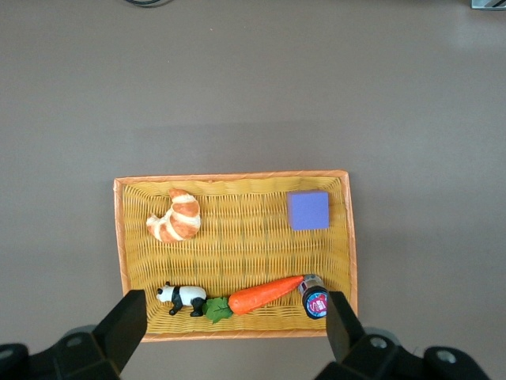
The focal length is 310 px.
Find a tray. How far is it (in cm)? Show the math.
Pixel: (245, 245)
Endpoints: (119, 260), (355, 251)
Apparent span = √((355 - 119)² + (260 - 251)²) = 236 px
True span ≈ 39.6 cm
Distance = focal length · true span / apparent span = 310 · 39.6 / 236 = 52.0 cm
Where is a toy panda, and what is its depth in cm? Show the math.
Pixel: (182, 296)
Endpoints: (156, 296), (203, 304)
Apparent span = √((203 - 156)² + (304 - 296)²) = 48 px
True span ≈ 8.6 cm
Distance = focal length · true span / apparent span = 310 · 8.6 / 48 = 55.5 cm
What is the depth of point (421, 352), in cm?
58.8
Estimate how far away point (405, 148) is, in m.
0.57
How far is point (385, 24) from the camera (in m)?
0.56
